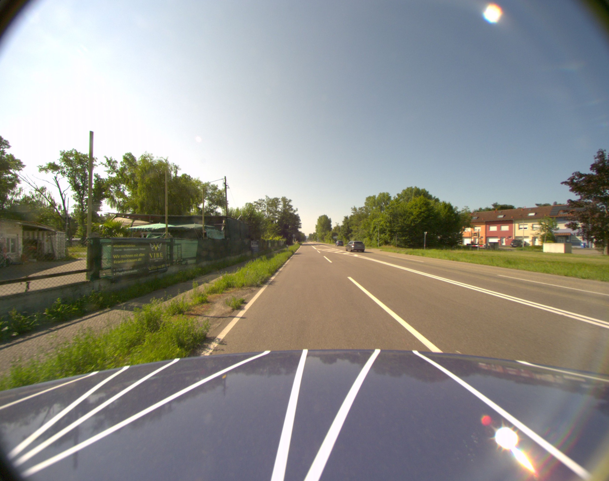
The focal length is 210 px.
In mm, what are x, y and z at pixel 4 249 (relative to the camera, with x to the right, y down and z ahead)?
(-19716, 412, 13985)

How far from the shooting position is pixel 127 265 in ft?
22.7

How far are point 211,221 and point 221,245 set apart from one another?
3188mm

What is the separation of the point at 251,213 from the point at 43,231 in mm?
18340

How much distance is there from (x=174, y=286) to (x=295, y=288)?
16.4ft

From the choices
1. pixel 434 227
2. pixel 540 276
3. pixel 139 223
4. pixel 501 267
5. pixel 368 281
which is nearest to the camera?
pixel 368 281

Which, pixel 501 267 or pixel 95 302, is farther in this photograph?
pixel 501 267

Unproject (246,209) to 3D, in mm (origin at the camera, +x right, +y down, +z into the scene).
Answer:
(-7297, -4104, 26175)

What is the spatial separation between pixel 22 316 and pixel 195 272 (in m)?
5.93

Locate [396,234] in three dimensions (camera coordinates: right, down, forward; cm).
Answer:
(1688, -159, 3952)

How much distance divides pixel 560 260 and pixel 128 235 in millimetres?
28954

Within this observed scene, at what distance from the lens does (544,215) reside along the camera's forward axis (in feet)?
143

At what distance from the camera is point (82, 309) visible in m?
5.30

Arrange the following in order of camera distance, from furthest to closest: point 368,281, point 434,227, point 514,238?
point 514,238 > point 434,227 > point 368,281

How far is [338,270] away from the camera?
1156 cm

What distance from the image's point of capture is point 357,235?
64.9 meters

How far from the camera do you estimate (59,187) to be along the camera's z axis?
47410mm

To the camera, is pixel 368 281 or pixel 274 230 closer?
pixel 368 281

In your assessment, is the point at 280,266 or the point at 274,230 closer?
the point at 280,266

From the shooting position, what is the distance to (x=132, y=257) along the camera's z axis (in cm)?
713

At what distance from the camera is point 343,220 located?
7851 centimetres

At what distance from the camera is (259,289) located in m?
7.26

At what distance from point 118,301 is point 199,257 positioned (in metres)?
5.51
